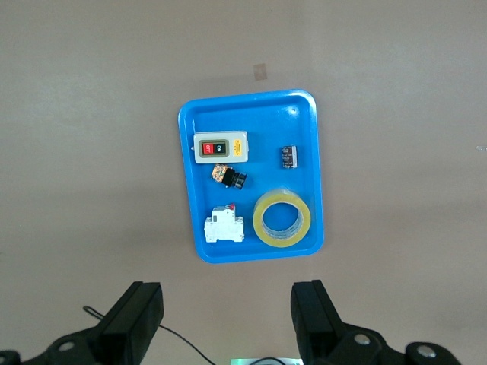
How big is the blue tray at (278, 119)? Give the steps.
Actual span ≈ 32.7 cm
Endpoints: (245, 95), (262, 258)
Apparent span = √((262 − 245)² + (258 − 95)²) = 164 px
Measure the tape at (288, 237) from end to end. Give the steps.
Actual span ≈ 11.6 cm
Endpoints: (259, 198), (301, 239)
Apparent span = √((301 − 259)² + (239 − 198)²) = 59 px
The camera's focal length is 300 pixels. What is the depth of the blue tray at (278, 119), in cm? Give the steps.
Depth = focal length × actual span / apparent span = 300 × 32.7 / 164 = 59.8 cm
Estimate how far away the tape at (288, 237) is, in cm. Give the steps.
Depth = focal length × actual span / apparent span = 300 × 11.6 / 59 = 59.0 cm
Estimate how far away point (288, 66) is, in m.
0.565
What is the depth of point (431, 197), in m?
0.609
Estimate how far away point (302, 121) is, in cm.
58.0
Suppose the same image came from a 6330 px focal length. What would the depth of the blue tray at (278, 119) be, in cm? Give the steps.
Depth = focal length × actual span / apparent span = 6330 × 32.7 / 164 = 1262.1 cm
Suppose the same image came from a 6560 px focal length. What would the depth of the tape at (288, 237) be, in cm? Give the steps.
Depth = focal length × actual span / apparent span = 6560 × 11.6 / 59 = 1289.8 cm
